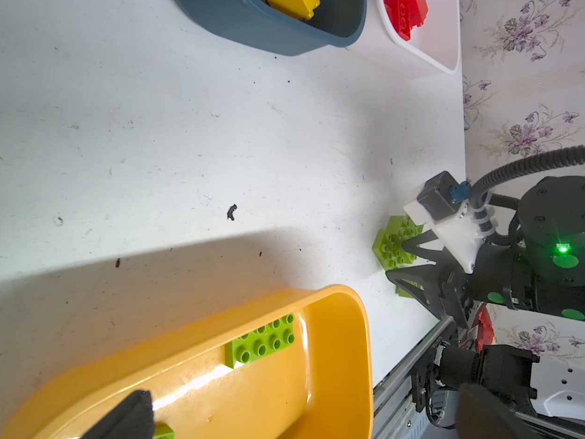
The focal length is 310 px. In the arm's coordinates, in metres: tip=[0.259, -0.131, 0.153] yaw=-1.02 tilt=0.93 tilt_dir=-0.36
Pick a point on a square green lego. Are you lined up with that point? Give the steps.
Square green lego: pixel (272, 337)
Where the gripper would land if lowered straight down: (186, 343)
Error right in the picture ≈ 0.098 m
Error up in the picture ≈ -0.028 m
Picture right, in the arm's axes = (cos(yaw), sin(yaw)) = (cos(-1.02), sin(-1.02)) = (0.523, -0.852)
Picture up, in the arm's axes = (-sin(yaw), cos(yaw)) = (0.852, 0.523)
Move = error right * picture right + error up * picture up = 0.098 * (0.523, -0.852) + (-0.028) * (0.852, 0.523) = (0.027, -0.098) m
Goal = tip + move = (0.259, -0.131) + (0.027, -0.098) = (0.286, -0.229) m
Distance to move = sqrt(0.027^2 + (-0.098)^2) = 0.102 m
Lined up (within 0.02 m)? 0.102 >= 0.02, so no
